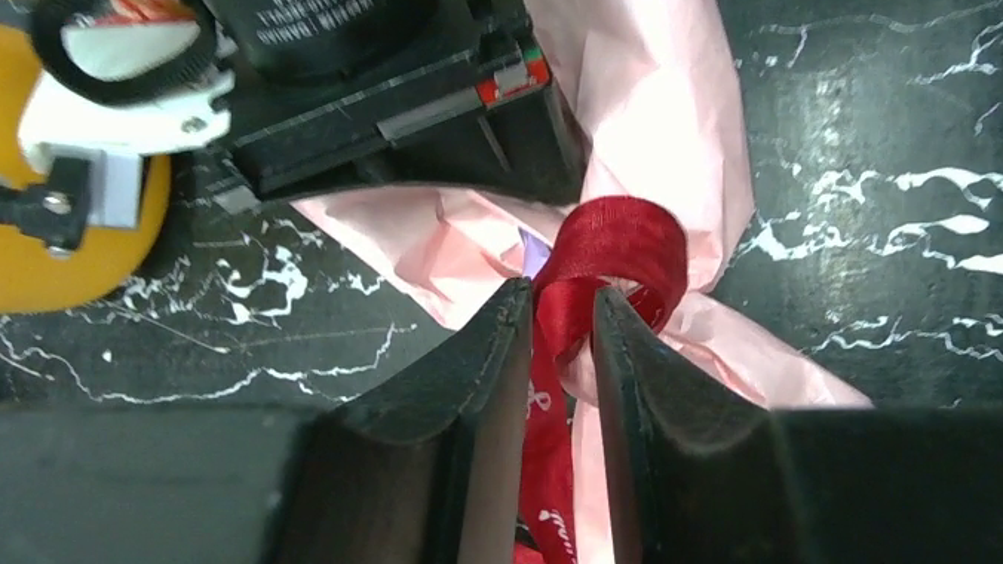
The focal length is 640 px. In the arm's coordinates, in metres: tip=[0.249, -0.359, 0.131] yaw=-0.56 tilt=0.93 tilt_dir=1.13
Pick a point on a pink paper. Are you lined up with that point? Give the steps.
Pink paper: at (622, 5)
Where the gripper would land, going straight down: (564, 292)
Offset right in the picture ≈ 0.010 m
Offset up in the picture ≈ 0.091 m
Picture right, in the arm's axes = (cos(yaw), sin(yaw)) = (cos(-0.56), sin(-0.56)) = (0.847, -0.531)
Picture up, in the arm's axes = (-sin(yaw), cos(yaw)) = (0.531, 0.847)
Move = offset right × picture right + offset up × picture up = 0.010 × (0.847, -0.531) + 0.091 × (0.531, 0.847) = (0.057, 0.072) m
Target = tip + move = (0.249, -0.359) + (0.057, 0.072) = (0.306, -0.287) m
Length of the move = √(0.057² + 0.072²) = 0.092 m
Lined up (within 0.02 m)? 0.092 ≥ 0.02, so no
